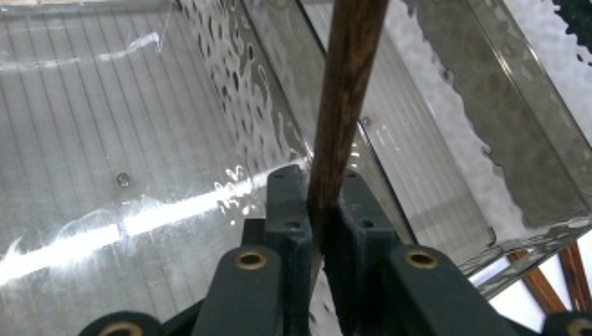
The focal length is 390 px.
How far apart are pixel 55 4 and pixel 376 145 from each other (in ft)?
0.79

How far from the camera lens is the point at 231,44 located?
228 millimetres

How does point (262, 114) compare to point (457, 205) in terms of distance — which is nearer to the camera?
point (262, 114)

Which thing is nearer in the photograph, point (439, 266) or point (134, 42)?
point (439, 266)

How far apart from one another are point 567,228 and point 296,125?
0.20 m

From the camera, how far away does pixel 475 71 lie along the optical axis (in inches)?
12.02

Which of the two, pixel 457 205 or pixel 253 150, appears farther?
pixel 457 205

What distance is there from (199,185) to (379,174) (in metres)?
0.11

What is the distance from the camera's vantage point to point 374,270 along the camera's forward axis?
0.08m

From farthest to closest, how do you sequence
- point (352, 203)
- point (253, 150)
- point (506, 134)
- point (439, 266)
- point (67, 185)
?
point (506, 134) > point (253, 150) > point (67, 185) > point (352, 203) > point (439, 266)

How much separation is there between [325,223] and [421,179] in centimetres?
24.1

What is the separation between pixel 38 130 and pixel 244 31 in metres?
0.13

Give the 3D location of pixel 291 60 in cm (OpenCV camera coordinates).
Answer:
(-0.3, -6.6, 24.2)

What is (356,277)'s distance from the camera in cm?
7.7

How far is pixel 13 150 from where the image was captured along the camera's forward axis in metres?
0.20

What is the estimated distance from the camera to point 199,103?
0.26m

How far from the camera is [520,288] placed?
0.32 meters

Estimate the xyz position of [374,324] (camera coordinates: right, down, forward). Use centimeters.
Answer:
(1.6, 3.2, 8.0)

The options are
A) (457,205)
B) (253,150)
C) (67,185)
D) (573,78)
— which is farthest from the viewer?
(573,78)

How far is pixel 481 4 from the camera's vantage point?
330 mm

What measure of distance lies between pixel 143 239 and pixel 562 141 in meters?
0.31

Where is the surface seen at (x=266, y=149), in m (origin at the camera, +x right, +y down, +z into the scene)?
(-0.017, -0.011, 0.224)

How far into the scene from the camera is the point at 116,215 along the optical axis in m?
0.21
